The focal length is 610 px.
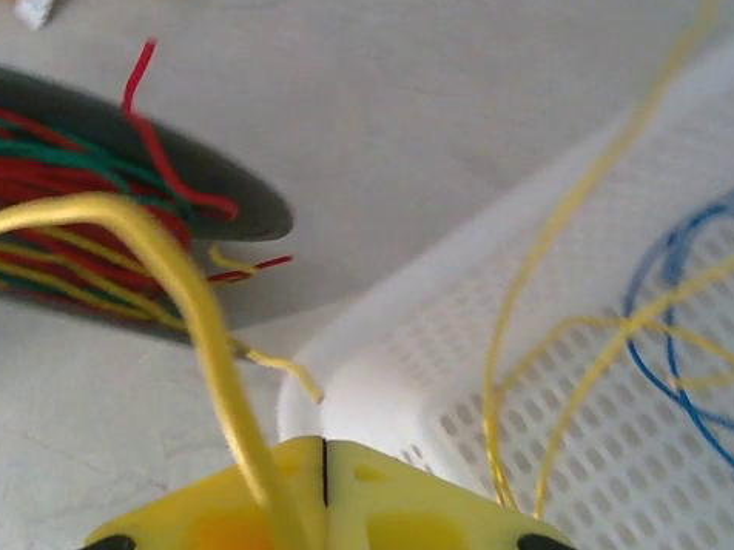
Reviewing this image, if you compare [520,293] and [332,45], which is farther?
[332,45]

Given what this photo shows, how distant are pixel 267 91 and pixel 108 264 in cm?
17.8

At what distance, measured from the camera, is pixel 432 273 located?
224 mm

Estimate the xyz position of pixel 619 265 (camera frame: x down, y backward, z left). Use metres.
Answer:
(-0.005, -0.301, -0.120)

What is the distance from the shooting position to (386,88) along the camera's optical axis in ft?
1.17

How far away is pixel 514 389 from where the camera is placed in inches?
11.99

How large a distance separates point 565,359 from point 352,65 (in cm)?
20.7

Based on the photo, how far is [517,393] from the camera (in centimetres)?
30.4

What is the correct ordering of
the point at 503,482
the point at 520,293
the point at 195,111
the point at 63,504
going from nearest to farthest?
the point at 520,293, the point at 503,482, the point at 63,504, the point at 195,111

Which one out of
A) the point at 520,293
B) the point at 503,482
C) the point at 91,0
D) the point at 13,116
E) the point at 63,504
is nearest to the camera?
the point at 13,116

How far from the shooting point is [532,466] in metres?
0.30

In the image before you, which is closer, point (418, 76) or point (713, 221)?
point (713, 221)

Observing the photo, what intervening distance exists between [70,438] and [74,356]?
4.7 centimetres

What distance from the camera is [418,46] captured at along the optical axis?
0.36m

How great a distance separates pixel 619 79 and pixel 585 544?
0.24 meters

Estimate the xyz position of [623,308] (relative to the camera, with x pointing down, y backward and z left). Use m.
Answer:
(0.016, -0.302, -0.123)

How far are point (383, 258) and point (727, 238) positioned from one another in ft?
0.54

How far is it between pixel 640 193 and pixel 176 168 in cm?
18.4

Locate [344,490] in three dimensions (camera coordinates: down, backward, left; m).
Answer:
(0.026, -0.075, 0.003)

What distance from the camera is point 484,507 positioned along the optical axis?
0.07m

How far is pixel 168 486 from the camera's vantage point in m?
0.33

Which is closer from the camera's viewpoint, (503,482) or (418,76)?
(503,482)

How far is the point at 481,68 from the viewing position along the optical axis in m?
0.35
